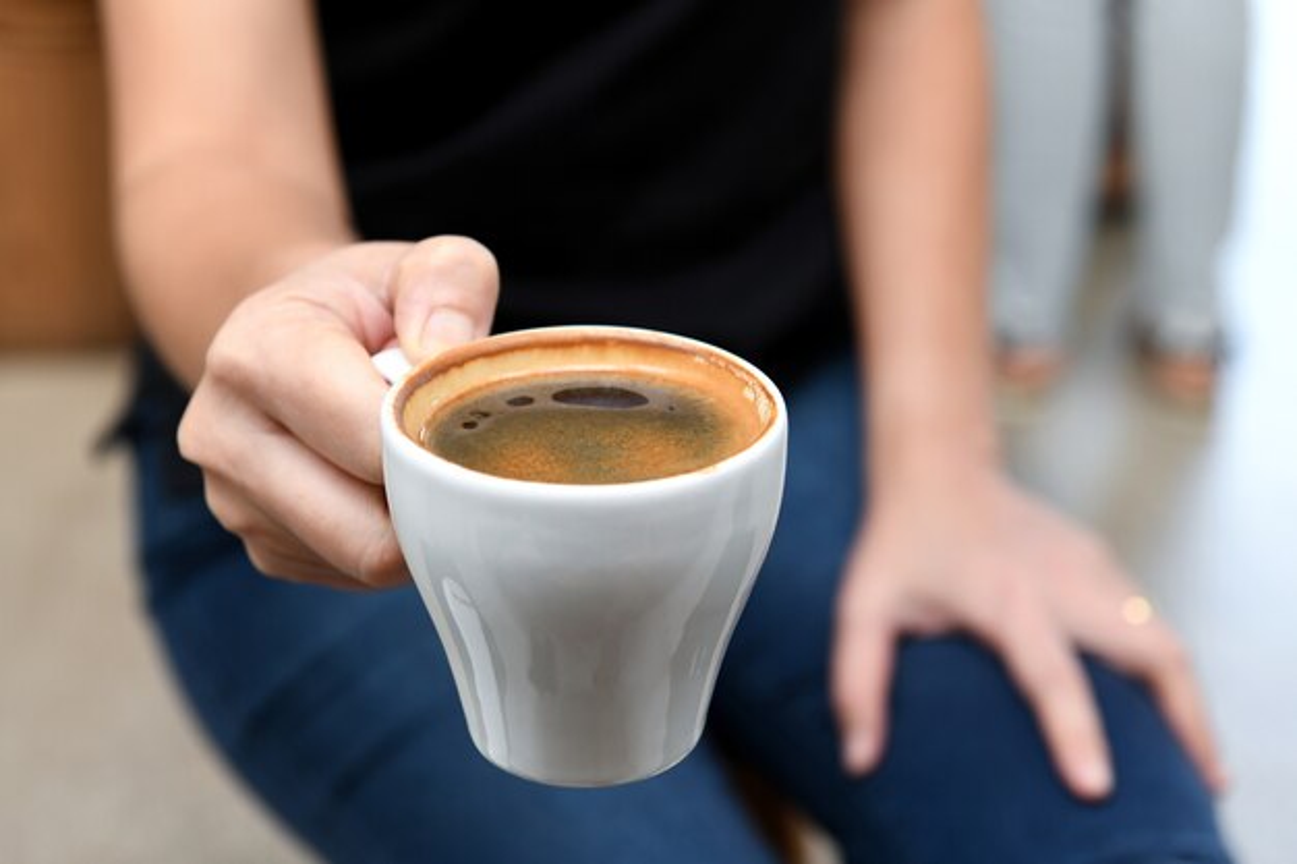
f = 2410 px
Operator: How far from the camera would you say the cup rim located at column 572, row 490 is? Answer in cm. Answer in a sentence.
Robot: The camera sees the cup rim located at column 572, row 490 at a depth of 47.3 centimetres.
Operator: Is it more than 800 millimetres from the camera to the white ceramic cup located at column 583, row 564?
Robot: No
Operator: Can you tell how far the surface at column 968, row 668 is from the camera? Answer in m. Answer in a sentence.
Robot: The z-distance from the camera to the surface at column 968, row 668 is 0.712 metres.
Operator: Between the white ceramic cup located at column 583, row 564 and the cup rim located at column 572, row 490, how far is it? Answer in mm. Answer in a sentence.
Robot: The cup rim located at column 572, row 490 and the white ceramic cup located at column 583, row 564 are 17 millimetres apart.
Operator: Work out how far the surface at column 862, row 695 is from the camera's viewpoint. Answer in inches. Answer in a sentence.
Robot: Along the camera's viewing axis, the surface at column 862, row 695 is 27.5 inches out.
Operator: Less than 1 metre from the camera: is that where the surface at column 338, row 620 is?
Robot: Yes
